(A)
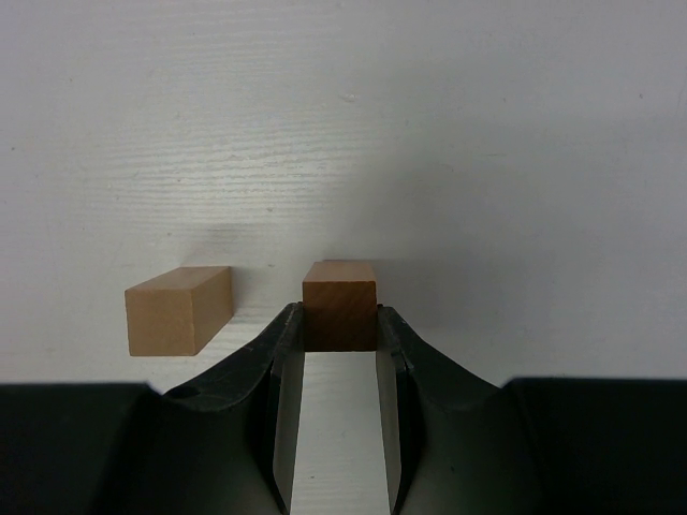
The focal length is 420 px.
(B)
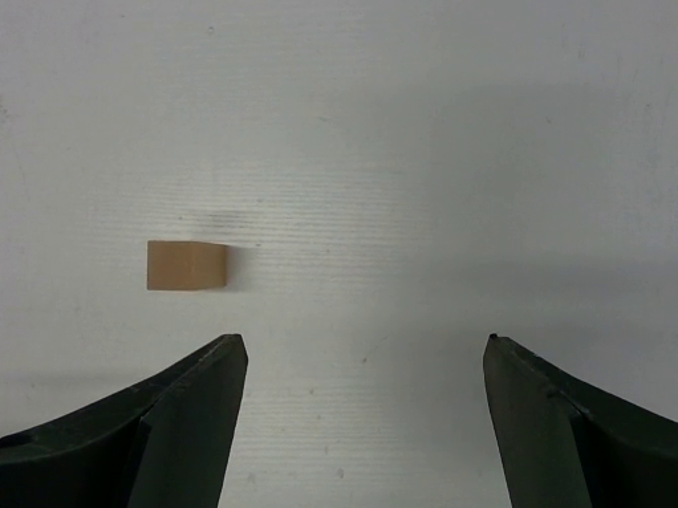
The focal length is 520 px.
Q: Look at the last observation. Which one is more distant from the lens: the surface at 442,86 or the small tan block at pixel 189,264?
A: The surface at 442,86.
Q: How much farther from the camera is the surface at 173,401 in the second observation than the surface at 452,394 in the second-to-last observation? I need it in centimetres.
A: 2.6 cm.
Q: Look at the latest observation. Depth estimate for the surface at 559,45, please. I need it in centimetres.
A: 29.3 cm.
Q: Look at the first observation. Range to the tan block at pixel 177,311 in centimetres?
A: 14.8 cm.
